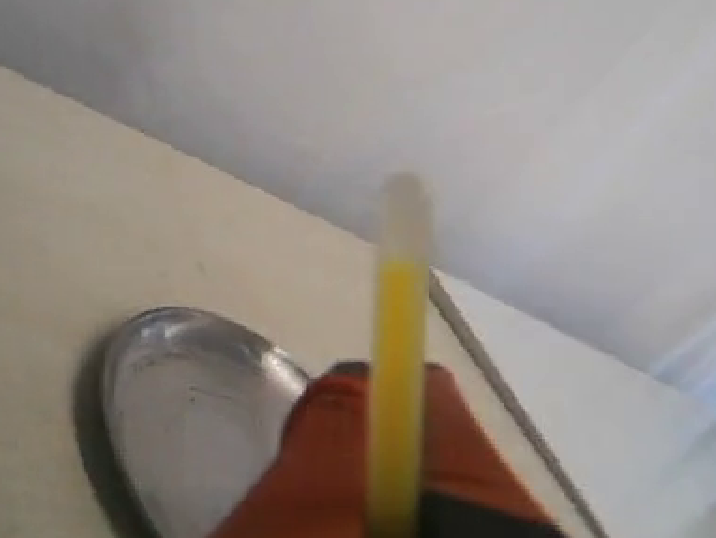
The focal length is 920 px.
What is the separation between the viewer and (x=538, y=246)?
1528 millimetres

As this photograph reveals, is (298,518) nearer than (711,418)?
Yes

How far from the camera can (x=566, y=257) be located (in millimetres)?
1597

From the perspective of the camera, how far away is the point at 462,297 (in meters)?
1.230

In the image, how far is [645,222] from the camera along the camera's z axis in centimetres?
163.4

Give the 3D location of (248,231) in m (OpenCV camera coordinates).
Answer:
(-0.104, -0.036, 0.876)

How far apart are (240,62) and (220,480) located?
565 mm

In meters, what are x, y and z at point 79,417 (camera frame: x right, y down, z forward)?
(-0.146, 0.077, 0.500)

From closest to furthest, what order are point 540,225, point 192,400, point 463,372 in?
point 192,400, point 463,372, point 540,225

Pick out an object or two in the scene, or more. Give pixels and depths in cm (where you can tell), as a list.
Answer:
- stick (400, 315)
- plate (188, 420): 56.9 cm

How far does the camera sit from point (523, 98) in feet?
4.093

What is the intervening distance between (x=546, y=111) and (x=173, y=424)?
34.75 inches

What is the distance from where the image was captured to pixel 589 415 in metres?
1.301

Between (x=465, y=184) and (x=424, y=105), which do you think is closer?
(x=424, y=105)

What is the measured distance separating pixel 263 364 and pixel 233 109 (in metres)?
0.446

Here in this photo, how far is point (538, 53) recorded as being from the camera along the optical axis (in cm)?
119.7

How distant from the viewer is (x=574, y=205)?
149.3 cm

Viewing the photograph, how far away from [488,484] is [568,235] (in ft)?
4.928
